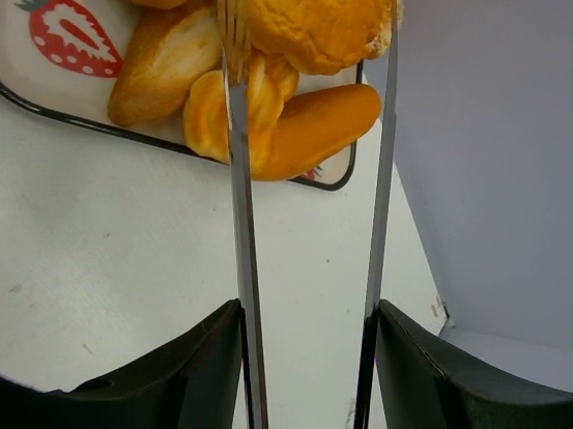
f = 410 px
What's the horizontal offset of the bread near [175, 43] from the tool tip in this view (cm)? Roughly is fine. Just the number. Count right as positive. -9
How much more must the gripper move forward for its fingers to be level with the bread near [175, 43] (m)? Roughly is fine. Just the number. 0.20
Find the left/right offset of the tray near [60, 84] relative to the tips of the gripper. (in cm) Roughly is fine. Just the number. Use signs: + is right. -16
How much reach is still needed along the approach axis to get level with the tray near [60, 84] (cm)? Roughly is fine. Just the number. 17
